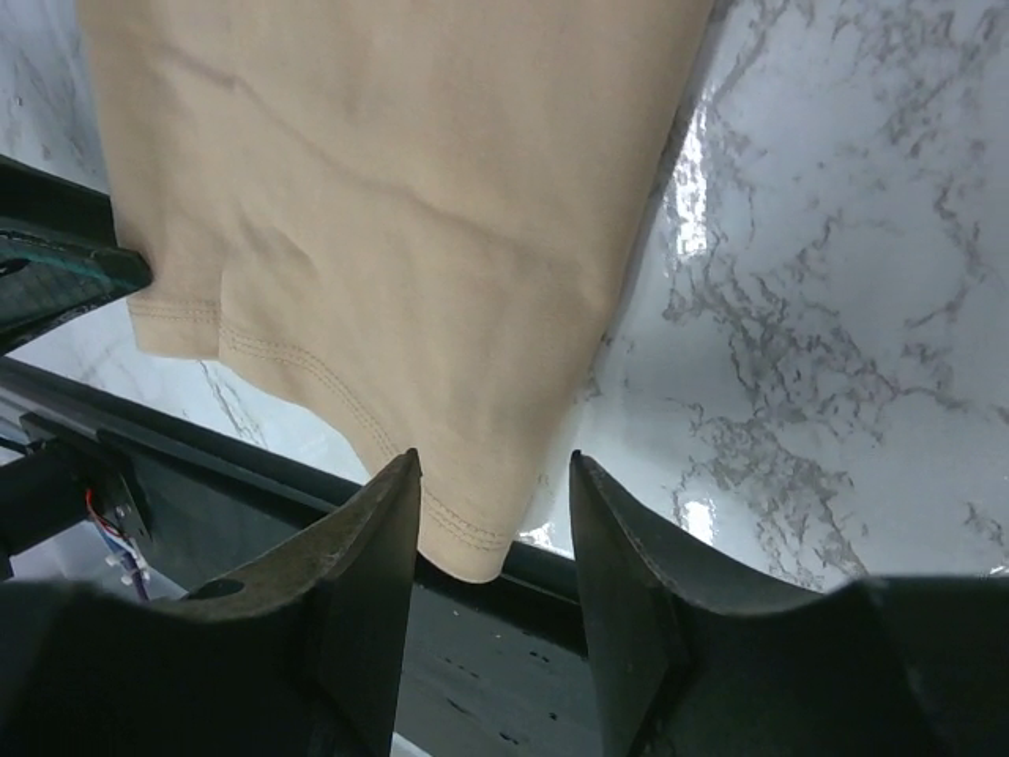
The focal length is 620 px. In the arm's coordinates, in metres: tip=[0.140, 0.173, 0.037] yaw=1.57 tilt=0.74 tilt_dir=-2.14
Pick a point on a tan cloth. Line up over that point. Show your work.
Tan cloth: at (380, 197)
Where the gripper would land: (533, 435)
Offset right in the image ~ -0.053 m
Offset up in the image ~ 0.053 m
Image right, in the arm's axes = (cos(yaw), sin(yaw)) = (cos(1.57), sin(1.57)) = (0.001, 1.000)
Image up, in the arm's axes = (-sin(yaw), cos(yaw)) = (-1.000, 0.001)
Move = offset right * image right + offset up * image up = -0.053 * (0.001, 1.000) + 0.053 * (-1.000, 0.001) = (-0.053, -0.053) m
New position = tip + move = (0.140, 0.173) + (-0.053, -0.053) = (0.087, 0.120) m
Length of the move = sqrt((-0.053)**2 + (-0.053)**2) = 0.075 m
Lined up already (within 0.02 m)? 0.075 >= 0.02, so no
